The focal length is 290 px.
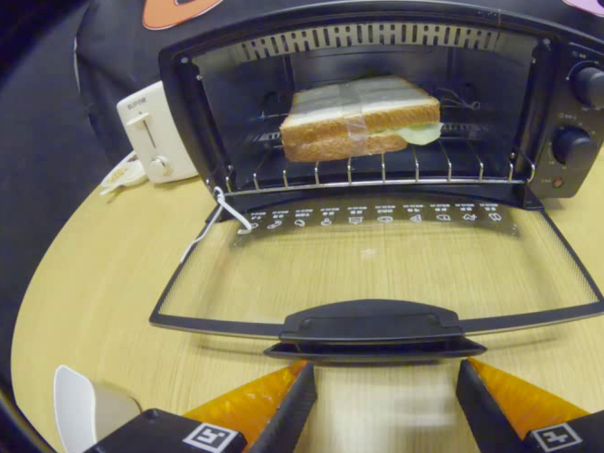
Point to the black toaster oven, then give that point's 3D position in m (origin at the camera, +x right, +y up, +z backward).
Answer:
[579, 131], at (0.198, 0.095, -0.133)

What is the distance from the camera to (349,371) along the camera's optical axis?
14.8 centimetres

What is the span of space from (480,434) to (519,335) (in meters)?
0.098

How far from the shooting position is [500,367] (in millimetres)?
123

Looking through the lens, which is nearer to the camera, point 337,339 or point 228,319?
point 337,339

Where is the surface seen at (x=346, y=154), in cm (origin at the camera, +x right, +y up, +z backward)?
(2.9, 5.9, -19.8)

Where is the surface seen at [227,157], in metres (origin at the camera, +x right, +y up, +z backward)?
(-0.072, 0.072, -0.258)

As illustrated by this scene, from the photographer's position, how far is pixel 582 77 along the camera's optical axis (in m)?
0.098

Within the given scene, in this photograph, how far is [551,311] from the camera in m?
0.112

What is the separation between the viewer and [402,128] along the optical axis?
0.185 m

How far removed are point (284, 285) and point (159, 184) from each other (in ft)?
1.110

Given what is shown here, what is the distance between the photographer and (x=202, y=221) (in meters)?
0.314

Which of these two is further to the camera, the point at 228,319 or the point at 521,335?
the point at 228,319

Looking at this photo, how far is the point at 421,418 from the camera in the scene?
0.111m

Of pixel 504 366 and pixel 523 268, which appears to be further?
pixel 523 268

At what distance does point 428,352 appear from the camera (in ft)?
0.403

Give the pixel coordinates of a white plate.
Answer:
(72,407)

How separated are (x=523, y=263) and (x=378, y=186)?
13.7 centimetres

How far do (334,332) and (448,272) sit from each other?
107 mm

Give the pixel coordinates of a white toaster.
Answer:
(149, 134)
